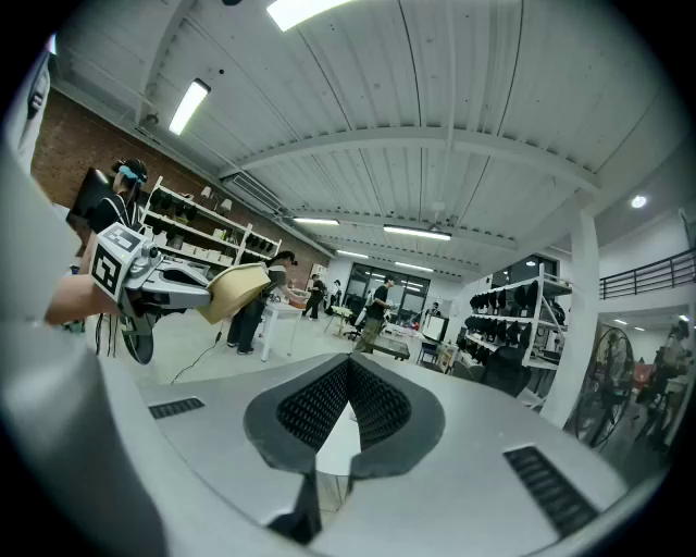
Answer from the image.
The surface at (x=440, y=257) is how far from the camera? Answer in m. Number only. 4.64
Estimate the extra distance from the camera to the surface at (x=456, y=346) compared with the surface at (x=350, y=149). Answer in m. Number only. 0.98
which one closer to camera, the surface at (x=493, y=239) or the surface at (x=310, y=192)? surface at (x=493, y=239)
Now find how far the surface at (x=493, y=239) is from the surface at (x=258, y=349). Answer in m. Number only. 4.59
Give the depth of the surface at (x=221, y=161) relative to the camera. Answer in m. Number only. 2.50
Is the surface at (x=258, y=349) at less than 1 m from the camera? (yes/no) No
